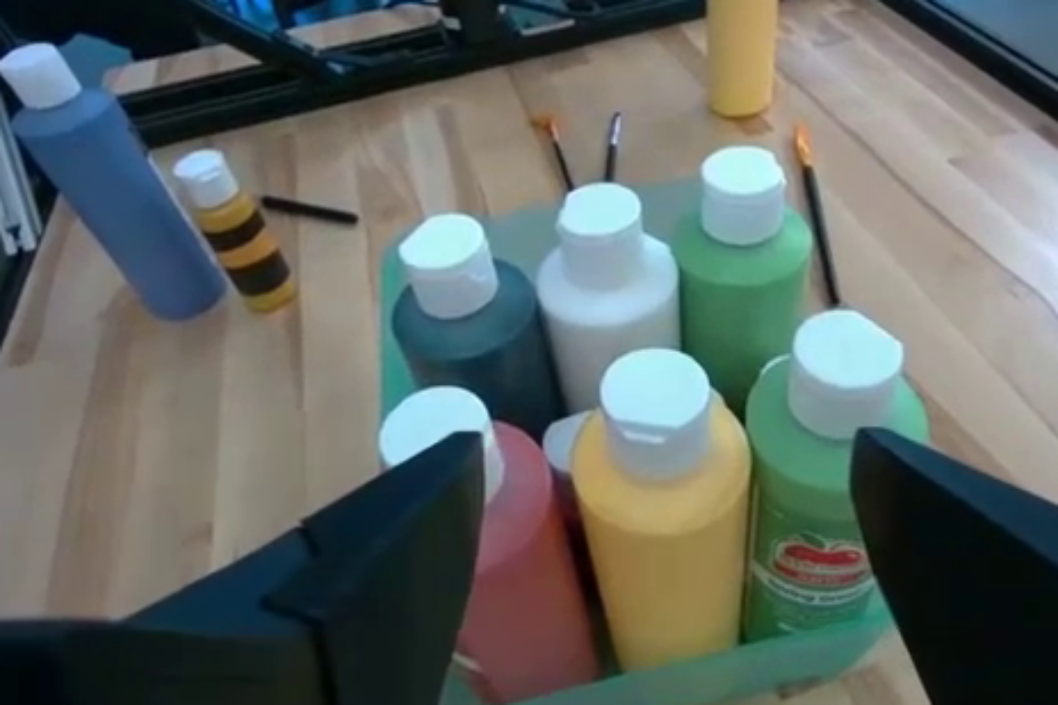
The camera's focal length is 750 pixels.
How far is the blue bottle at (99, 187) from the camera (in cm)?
39.6
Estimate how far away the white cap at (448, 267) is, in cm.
24.0
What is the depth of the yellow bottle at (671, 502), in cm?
19.9
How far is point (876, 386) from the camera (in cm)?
18.0
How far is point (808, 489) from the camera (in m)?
0.195
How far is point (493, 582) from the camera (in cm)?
19.2
